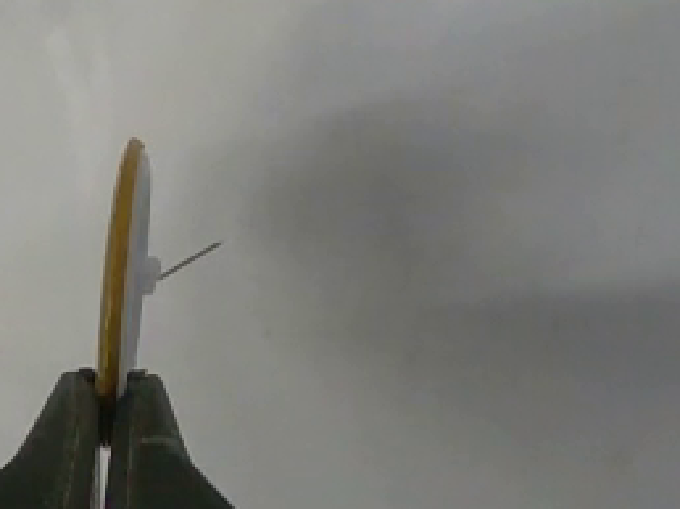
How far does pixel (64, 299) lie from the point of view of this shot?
219 mm.
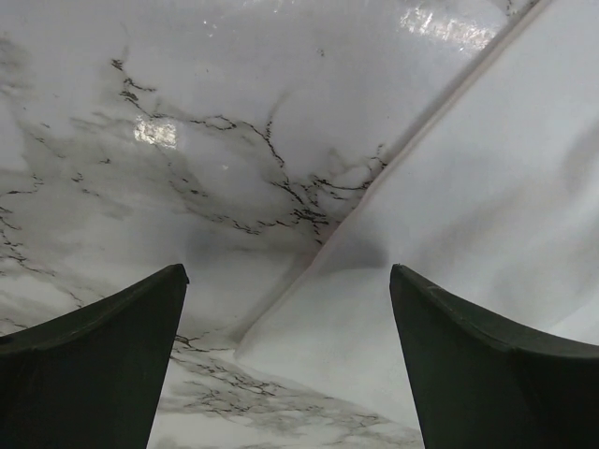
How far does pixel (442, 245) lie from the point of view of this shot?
157 mm.
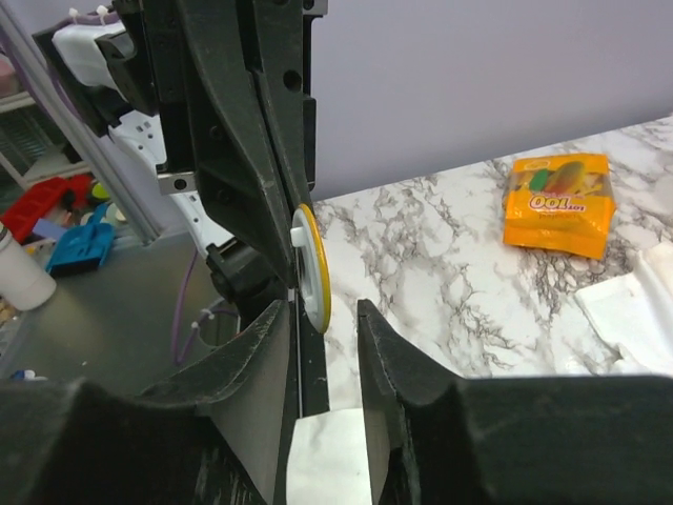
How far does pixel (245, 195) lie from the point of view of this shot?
177 mm.
